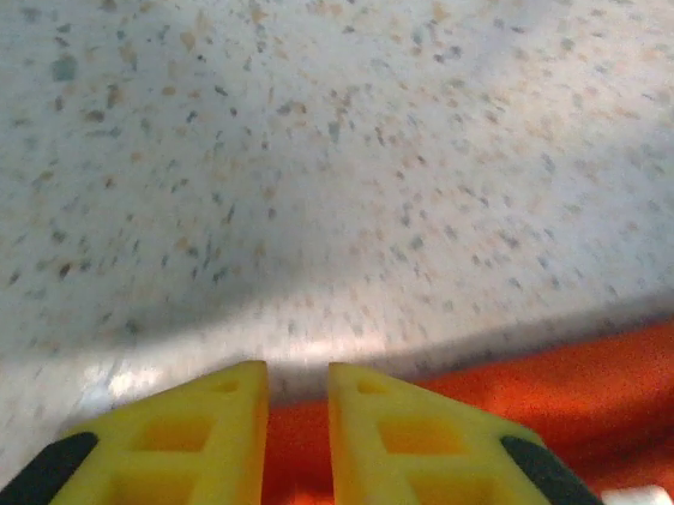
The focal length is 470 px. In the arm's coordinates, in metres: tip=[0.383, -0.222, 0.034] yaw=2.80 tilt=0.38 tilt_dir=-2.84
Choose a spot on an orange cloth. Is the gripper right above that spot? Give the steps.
Orange cloth: at (597, 397)
Spot straight below the gripper: (272, 342)
Offset right in the image: about 0.084 m
Offset up in the image: about -0.021 m
Image right, in the arm's axes = (cos(yaw), sin(yaw)) = (cos(2.80), sin(2.80)) = (-0.942, 0.335)
Image up, in the arm's axes = (-sin(yaw), cos(yaw)) = (-0.335, -0.942)
Move = offset right * image right + offset up * image up = 0.084 * (-0.942, 0.335) + (-0.021) * (-0.335, -0.942) = (-0.072, 0.048) m
Goal = tip + move = (0.383, -0.222) + (-0.072, 0.048) = (0.311, -0.174) m
Length of the move = sqrt((-0.072)^2 + 0.048^2) = 0.087 m
Lined up (within 0.02 m)? 0.087 >= 0.02, so no
